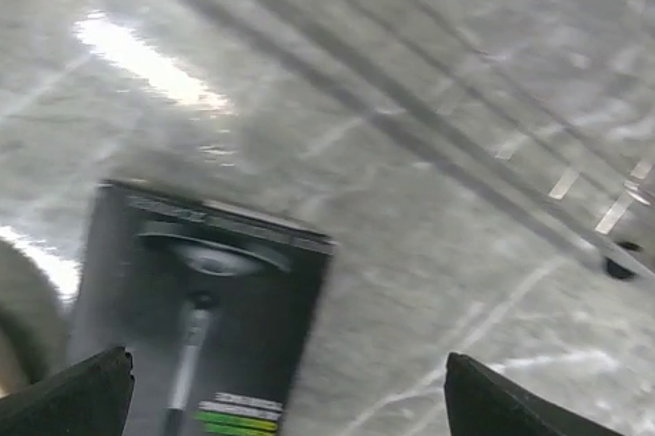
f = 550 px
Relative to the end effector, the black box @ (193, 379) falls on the left.
